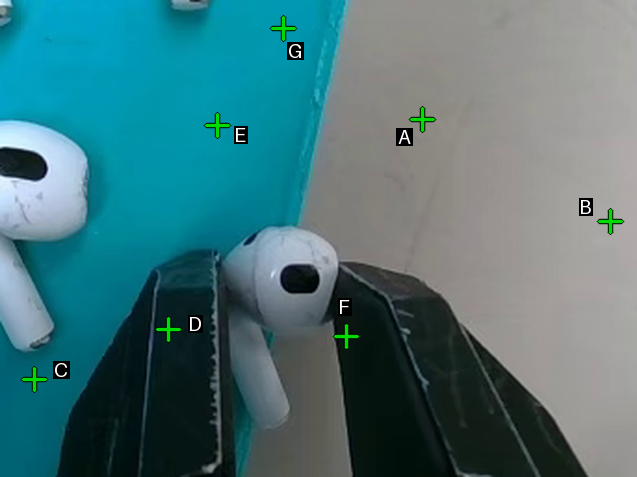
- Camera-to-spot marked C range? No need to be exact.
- 4 inches
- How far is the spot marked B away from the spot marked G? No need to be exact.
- 3 inches
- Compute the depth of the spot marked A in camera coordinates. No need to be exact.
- 5 inches
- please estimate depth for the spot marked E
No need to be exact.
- 4 inches
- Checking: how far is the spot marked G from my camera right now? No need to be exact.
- 4 inches
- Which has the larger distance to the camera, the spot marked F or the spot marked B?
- the spot marked B
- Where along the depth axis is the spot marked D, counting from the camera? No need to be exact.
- 3 inches
